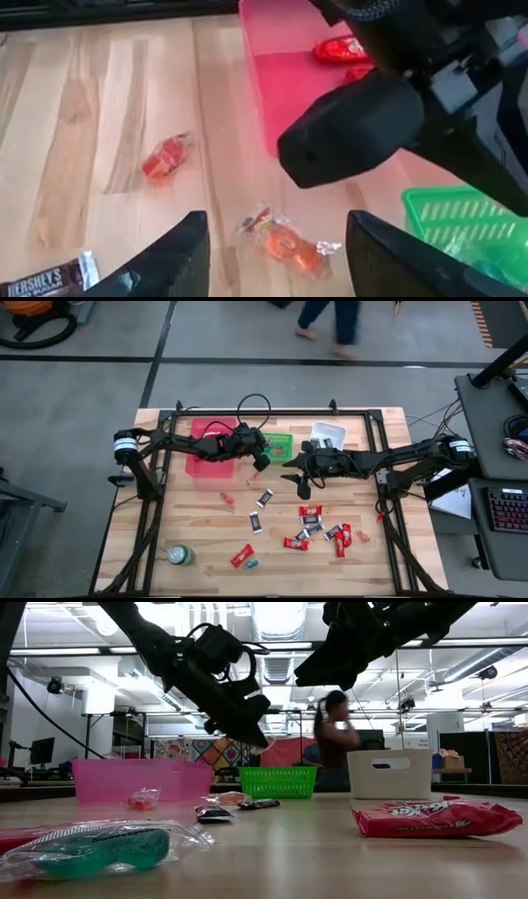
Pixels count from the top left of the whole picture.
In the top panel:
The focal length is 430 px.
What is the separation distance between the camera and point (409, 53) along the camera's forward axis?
0.653 ft

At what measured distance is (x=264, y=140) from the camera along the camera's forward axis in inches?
15.44

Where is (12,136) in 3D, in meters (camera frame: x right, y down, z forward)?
(-0.233, -0.011, 0.388)

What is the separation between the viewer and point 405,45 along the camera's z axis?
0.198 metres

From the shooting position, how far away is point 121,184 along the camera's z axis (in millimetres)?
352

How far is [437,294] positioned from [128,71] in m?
0.449

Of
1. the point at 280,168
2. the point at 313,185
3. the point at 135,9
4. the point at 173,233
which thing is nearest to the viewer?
the point at 173,233

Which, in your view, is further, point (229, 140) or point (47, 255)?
point (229, 140)

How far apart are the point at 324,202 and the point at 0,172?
0.274 m

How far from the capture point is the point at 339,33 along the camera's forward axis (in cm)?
49.8

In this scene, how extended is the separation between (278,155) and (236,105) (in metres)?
0.231

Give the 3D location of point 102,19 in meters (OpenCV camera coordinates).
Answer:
(-0.202, -0.161, 0.533)

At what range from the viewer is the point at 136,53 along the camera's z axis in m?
0.492

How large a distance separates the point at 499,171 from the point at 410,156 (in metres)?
0.182

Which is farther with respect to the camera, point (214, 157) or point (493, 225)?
point (214, 157)

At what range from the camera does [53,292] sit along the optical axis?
0.276 metres

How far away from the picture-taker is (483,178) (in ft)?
0.704
